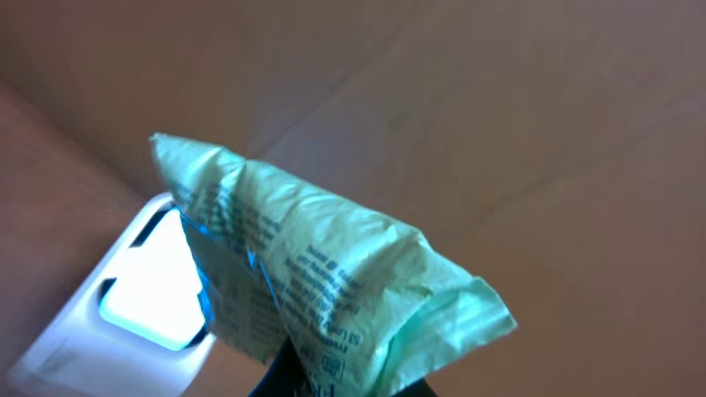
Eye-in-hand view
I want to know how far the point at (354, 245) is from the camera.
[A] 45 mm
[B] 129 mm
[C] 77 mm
[C]
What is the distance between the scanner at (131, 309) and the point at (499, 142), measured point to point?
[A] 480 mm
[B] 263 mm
[B]
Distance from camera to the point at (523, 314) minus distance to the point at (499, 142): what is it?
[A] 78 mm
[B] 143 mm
[A]
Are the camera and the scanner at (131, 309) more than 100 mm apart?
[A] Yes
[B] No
[A]
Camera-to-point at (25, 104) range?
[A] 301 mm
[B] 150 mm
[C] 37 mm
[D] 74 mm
[A]
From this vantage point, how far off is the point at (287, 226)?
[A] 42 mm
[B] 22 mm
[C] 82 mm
[C]
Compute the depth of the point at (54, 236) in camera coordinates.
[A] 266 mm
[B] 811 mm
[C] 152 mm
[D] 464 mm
[A]
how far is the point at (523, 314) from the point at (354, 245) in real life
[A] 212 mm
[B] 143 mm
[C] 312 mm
[C]
